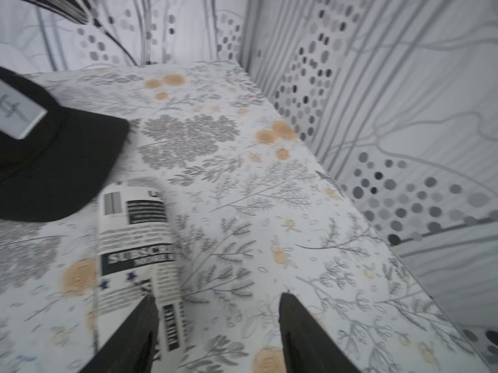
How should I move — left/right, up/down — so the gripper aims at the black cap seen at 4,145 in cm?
left by 20.5 centimetres / up by 3.2 centimetres
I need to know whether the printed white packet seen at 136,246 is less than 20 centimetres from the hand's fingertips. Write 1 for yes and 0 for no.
1
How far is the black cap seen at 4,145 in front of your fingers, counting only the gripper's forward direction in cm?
13.0 centimetres
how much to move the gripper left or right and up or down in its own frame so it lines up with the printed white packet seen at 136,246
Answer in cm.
left by 6.8 centimetres / down by 3.0 centimetres
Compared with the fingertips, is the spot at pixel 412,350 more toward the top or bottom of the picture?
bottom
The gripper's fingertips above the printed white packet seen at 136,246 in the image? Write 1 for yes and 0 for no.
0
